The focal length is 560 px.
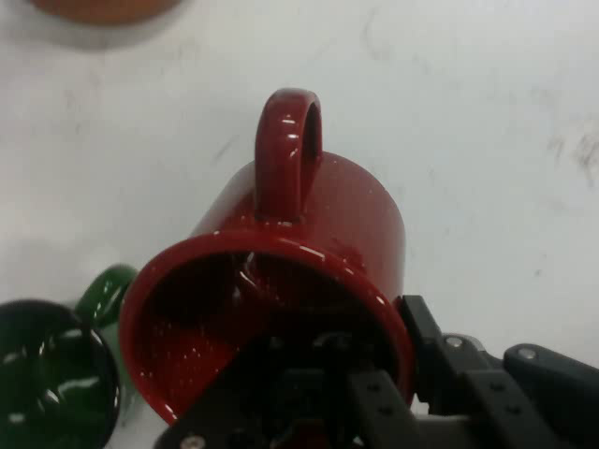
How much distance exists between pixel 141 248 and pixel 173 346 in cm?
18.8

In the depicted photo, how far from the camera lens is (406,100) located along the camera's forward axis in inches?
13.85

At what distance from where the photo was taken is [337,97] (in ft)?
1.165

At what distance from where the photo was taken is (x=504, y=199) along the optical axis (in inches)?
13.55

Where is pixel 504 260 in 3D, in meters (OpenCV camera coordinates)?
(0.123, 0.022, 0.343)

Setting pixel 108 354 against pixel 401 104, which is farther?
pixel 401 104

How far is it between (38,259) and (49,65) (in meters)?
0.126

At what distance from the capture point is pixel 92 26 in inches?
14.44

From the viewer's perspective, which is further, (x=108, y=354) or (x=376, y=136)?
(x=376, y=136)

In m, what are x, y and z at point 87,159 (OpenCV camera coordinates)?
(-0.136, -0.041, 0.366)

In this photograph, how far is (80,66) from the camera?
36.9cm

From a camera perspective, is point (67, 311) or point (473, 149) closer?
point (67, 311)

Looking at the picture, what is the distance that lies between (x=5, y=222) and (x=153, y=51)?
0.146 meters

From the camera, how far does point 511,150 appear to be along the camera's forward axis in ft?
1.132

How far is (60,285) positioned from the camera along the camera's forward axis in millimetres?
364

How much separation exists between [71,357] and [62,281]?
49 mm

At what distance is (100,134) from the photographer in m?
0.366

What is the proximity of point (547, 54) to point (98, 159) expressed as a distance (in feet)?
0.936

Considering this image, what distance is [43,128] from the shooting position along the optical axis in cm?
36.9

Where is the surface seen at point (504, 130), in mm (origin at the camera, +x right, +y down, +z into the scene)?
(124, -57, 346)

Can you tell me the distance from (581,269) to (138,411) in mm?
282
